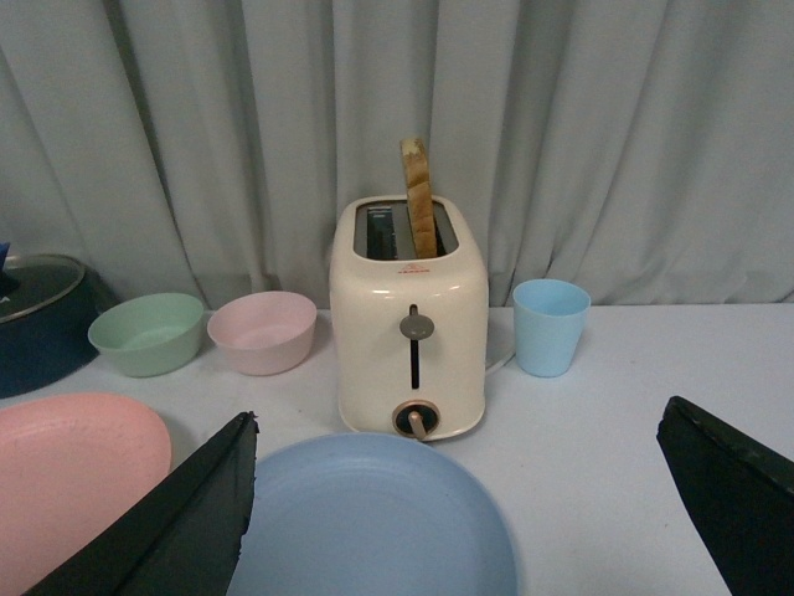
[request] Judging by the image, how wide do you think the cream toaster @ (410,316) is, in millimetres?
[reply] 121 millimetres
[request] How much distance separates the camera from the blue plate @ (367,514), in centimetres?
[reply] 37.1 centimetres
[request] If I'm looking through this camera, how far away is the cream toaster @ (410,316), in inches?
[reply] 14.1 inches
